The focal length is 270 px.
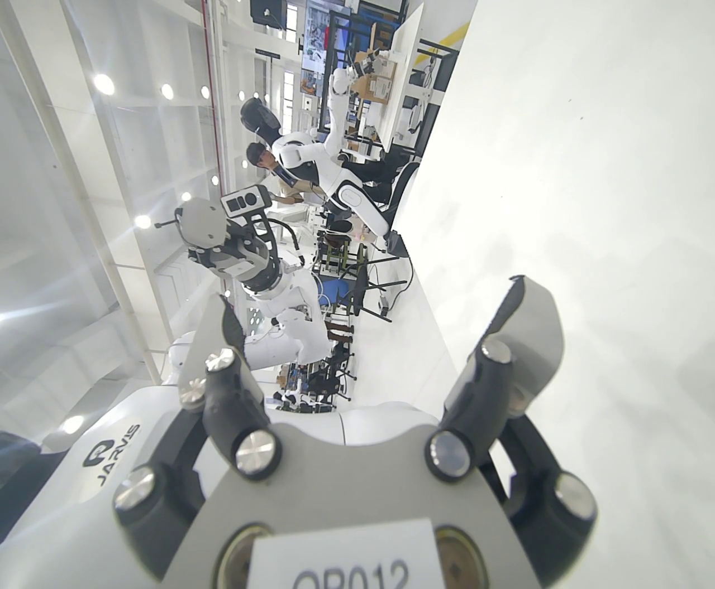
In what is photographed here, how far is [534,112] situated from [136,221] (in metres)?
4.944

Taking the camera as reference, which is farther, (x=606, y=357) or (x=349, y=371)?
(x=349, y=371)

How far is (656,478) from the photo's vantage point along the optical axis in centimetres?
13.0

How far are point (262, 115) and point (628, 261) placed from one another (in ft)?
6.513

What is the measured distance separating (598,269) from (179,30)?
630.4 cm

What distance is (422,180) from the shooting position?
1.766ft

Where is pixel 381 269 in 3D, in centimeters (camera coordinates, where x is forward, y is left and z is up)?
(350.3, -30.2, 16.2)

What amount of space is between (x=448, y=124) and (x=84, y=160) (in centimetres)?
466.4

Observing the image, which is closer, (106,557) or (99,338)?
(106,557)

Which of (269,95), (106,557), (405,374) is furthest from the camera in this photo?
(269,95)

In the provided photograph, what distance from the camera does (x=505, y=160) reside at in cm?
29.2

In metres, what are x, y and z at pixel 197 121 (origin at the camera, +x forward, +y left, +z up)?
(4.608, 3.030, 2.944)

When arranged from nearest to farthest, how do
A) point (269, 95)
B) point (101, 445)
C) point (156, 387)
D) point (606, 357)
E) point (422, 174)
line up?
1. point (606, 357)
2. point (101, 445)
3. point (156, 387)
4. point (422, 174)
5. point (269, 95)

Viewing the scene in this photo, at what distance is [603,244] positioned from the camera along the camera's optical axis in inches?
6.90

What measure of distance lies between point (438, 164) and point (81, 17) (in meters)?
4.806

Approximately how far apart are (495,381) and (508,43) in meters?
0.441

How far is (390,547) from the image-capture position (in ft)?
0.148

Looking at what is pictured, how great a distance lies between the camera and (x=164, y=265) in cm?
449.1

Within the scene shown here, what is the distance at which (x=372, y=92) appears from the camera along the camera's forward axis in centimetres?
154.9

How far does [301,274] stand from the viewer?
1.423 ft

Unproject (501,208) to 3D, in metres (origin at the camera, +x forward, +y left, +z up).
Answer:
(0.284, -0.160, 0.081)

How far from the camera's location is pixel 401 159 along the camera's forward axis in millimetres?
2258

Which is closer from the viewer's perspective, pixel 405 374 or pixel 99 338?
pixel 405 374
